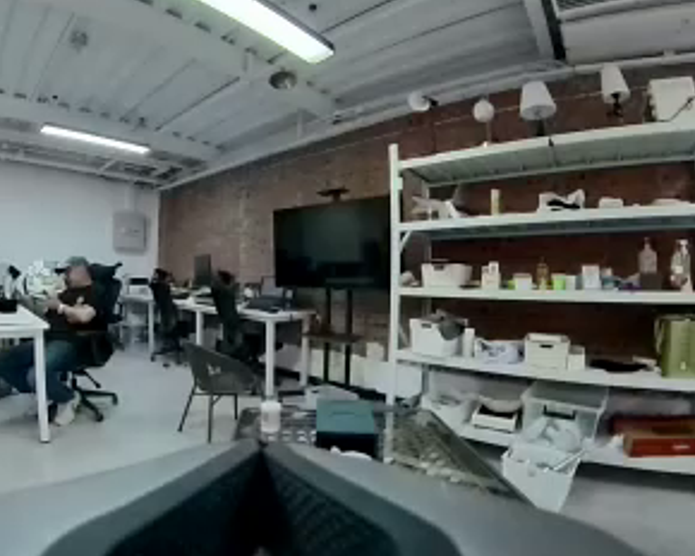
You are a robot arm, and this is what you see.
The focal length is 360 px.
Given the spot at pixel (538, 176) and the spot at pixel (192, 41), return the one farther from the camera. Reply in plain English.
It would be the spot at pixel (538, 176).

Say how far the spot at pixel (279, 355) is from the spot at pixel (192, 41). No need to be exact. Reply in plain English.
About 3.1 metres apart.

Is the spot at pixel (279, 355) farther from the camera than the spot at pixel (446, 317)?
Yep

